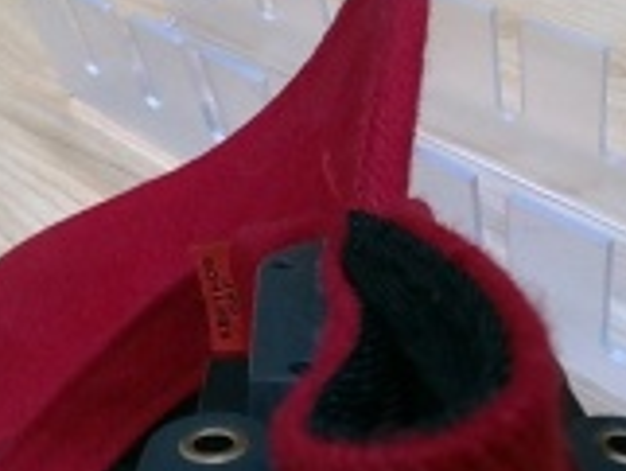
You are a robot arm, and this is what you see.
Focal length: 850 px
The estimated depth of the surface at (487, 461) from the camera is 5.5 centimeters.
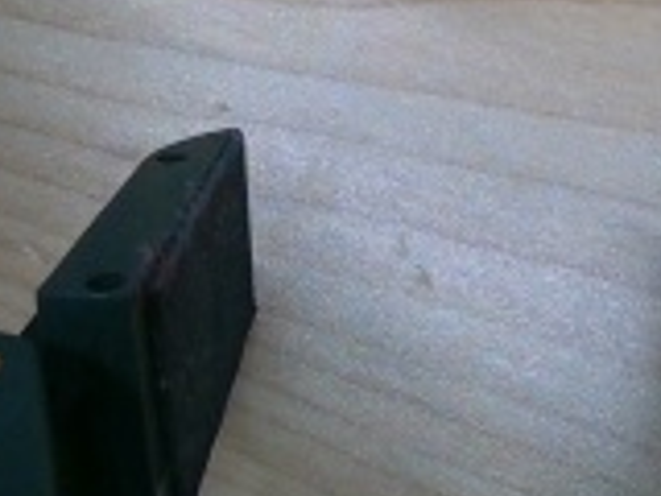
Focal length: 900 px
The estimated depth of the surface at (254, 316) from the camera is 11.4 centimeters.
